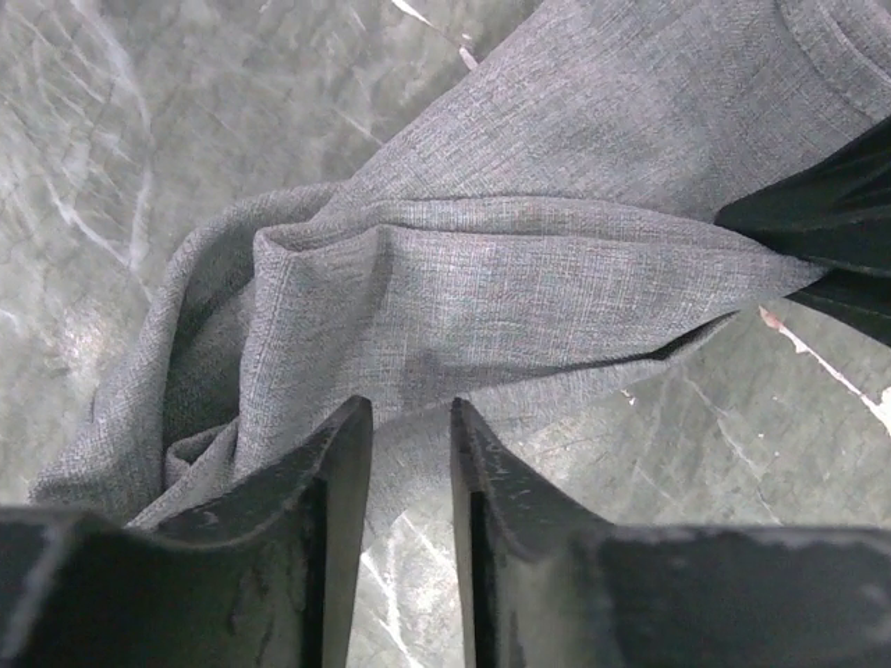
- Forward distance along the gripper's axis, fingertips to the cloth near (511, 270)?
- 3.3 cm
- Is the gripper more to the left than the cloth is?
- Yep
